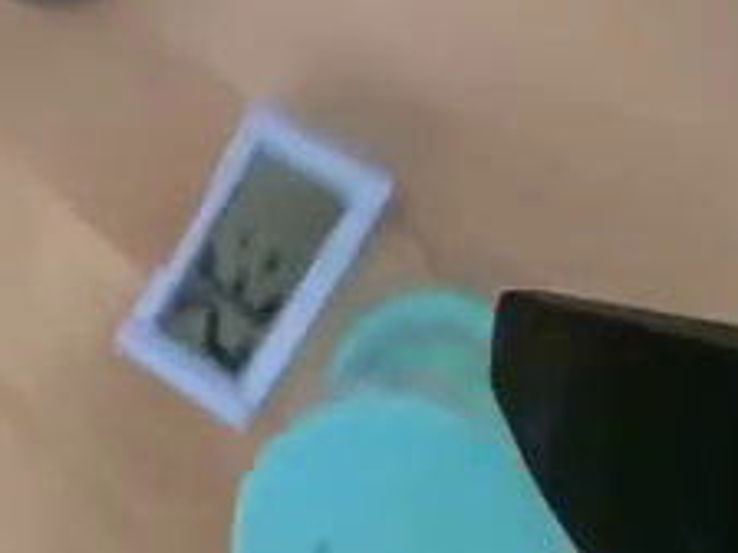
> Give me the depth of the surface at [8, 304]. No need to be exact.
10 in.
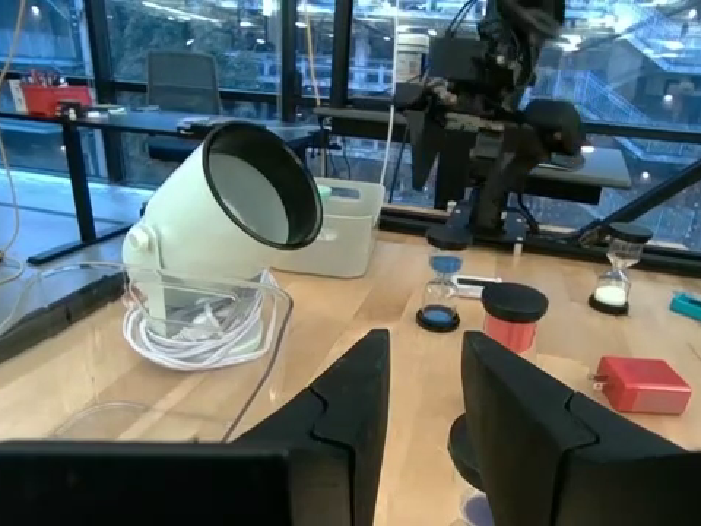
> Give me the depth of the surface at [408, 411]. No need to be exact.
14 in.
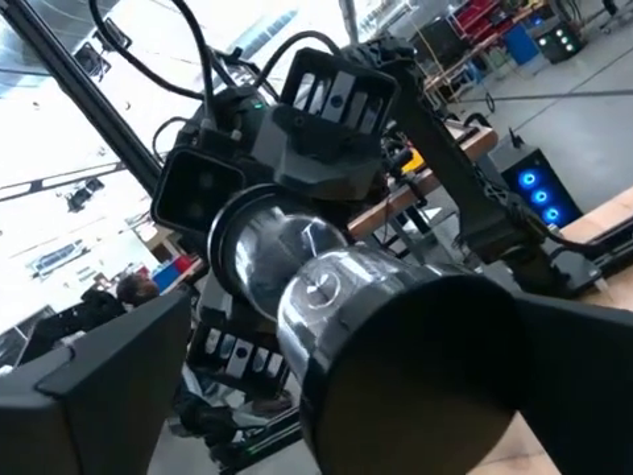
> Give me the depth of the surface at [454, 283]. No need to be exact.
3 in.
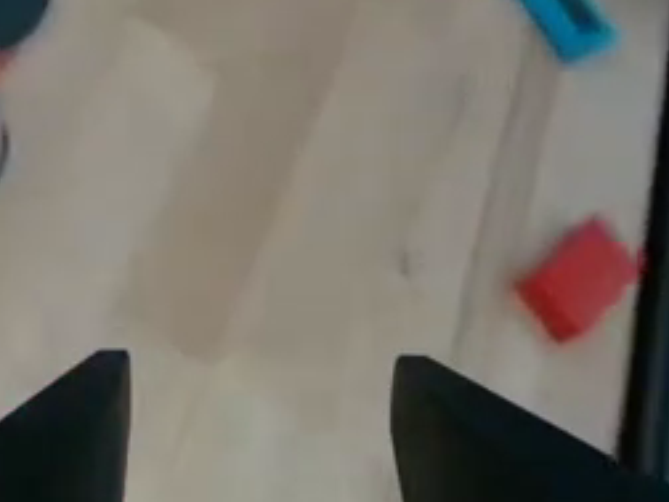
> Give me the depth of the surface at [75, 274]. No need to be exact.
12 in.
